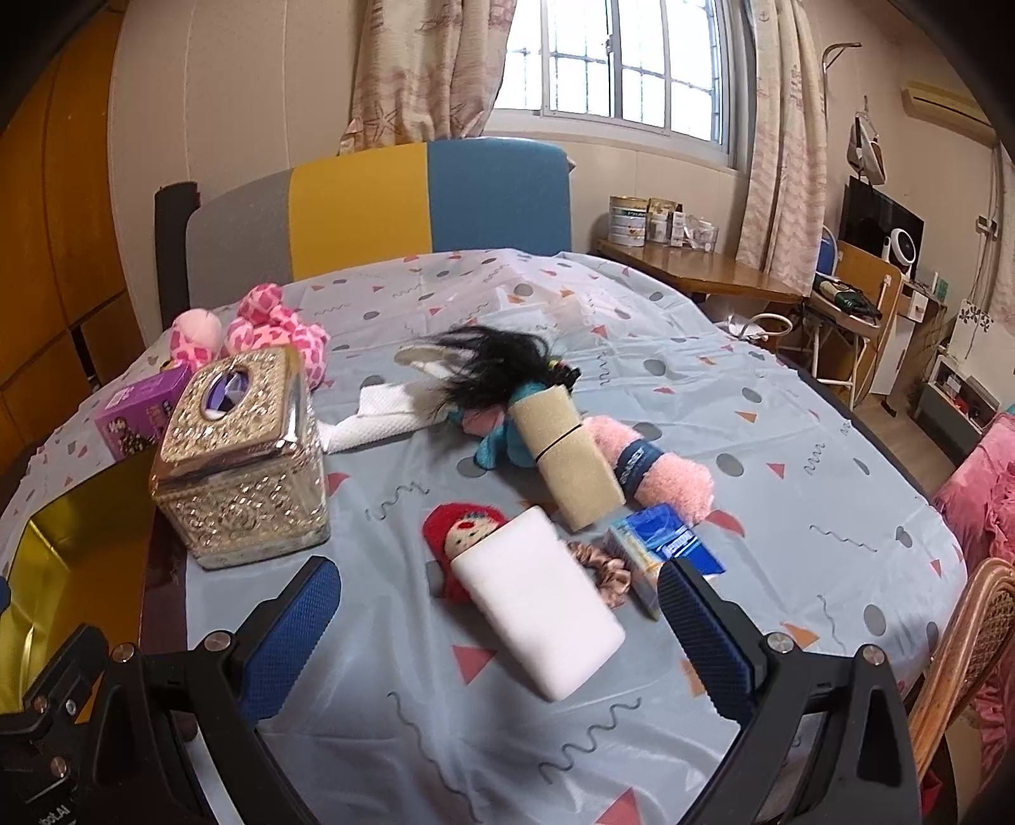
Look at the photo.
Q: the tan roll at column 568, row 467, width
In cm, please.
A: Looks like 4.6 cm.
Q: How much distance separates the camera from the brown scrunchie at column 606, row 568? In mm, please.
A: About 239 mm.
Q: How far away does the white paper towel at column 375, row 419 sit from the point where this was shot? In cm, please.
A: I'd say 34.8 cm.
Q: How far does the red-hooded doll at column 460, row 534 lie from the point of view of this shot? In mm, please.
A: About 237 mm.
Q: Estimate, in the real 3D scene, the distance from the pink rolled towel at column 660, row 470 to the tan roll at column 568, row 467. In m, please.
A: Looks like 0.075 m.
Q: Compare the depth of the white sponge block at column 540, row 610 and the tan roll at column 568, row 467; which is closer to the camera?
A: That would be the white sponge block.
